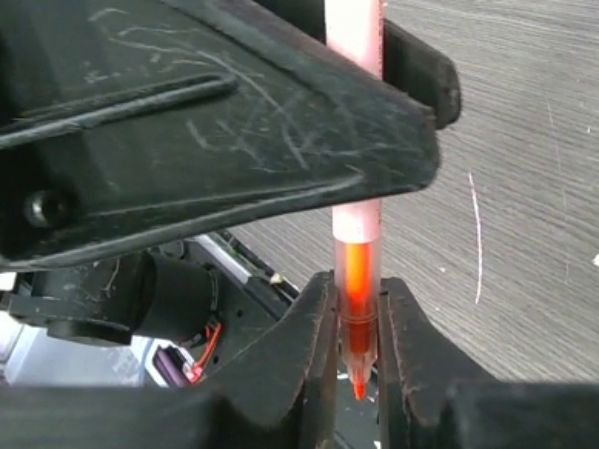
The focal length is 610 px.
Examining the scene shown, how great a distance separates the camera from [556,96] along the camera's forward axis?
32.7 centimetres

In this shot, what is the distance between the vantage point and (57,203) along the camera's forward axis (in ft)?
0.398

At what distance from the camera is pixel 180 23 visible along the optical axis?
0.324ft

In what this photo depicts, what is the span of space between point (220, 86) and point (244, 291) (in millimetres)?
371

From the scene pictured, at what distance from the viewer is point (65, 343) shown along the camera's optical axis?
2.184 ft

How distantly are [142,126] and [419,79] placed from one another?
2.05 inches

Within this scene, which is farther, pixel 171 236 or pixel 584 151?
pixel 584 151

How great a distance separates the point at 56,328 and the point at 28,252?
300 millimetres

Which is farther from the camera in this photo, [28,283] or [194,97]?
[28,283]

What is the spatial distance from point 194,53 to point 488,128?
0.287 meters

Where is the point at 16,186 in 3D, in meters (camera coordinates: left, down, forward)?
(0.052, -0.007, 0.117)

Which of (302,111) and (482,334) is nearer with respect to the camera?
(302,111)

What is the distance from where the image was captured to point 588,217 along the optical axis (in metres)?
0.296

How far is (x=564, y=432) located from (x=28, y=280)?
40.4 centimetres

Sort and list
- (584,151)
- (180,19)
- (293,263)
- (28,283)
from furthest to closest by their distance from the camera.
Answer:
(293,263), (28,283), (584,151), (180,19)

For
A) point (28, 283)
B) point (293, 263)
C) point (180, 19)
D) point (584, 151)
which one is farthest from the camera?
point (293, 263)

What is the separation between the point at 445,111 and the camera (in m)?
0.116

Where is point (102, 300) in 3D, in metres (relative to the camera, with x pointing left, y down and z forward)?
(0.122, 0.047, 0.393)

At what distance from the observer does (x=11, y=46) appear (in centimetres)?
11.1

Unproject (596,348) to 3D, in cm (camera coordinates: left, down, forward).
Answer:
(-14.3, 6.0, 27.7)

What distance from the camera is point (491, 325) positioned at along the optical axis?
320mm

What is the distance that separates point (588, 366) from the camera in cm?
27.7
